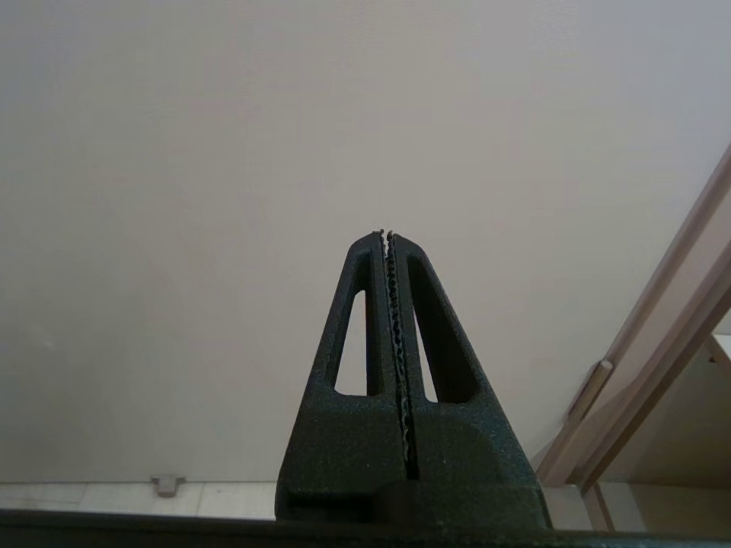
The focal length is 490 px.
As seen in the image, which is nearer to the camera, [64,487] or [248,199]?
[248,199]

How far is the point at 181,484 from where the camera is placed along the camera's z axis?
771 millimetres

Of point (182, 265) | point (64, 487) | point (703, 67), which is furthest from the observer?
point (64, 487)

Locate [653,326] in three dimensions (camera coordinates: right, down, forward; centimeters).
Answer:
(31.9, 5.8, 56.0)

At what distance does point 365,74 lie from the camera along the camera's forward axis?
0.384 metres

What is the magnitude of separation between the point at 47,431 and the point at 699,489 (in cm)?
97.2

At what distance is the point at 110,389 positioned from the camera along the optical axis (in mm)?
615

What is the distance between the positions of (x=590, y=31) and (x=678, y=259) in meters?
0.259

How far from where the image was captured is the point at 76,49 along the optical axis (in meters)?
0.361

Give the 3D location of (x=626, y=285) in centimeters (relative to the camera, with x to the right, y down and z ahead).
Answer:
(27.6, 1.2, 53.5)

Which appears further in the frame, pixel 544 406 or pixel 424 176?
pixel 544 406

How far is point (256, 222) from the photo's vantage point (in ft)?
1.528

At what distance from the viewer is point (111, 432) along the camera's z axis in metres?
0.678

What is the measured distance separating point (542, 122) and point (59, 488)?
86.4 centimetres

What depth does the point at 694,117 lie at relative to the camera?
418 mm

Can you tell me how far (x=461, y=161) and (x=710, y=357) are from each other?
0.385m

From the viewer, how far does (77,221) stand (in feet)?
1.492

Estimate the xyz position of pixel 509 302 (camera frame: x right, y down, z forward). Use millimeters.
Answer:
(156, 32, 546)

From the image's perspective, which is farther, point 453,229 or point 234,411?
point 234,411

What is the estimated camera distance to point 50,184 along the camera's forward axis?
1.408ft

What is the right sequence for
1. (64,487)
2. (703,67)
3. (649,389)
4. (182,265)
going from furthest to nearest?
(64,487) > (649,389) > (182,265) > (703,67)

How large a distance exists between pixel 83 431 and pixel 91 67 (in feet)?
1.736

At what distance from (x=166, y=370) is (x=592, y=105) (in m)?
0.537
